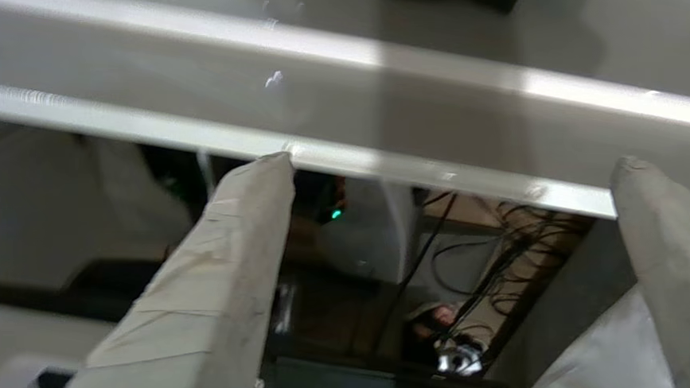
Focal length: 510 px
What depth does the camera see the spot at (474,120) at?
Roughly 23.5 centimetres.
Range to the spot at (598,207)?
Roughly 21.5 centimetres.
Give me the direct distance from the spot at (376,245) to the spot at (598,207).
Roughly 66.5 centimetres.
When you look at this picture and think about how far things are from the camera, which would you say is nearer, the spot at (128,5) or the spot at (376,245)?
The spot at (128,5).
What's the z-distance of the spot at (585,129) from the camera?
Roughly 23.2 centimetres.
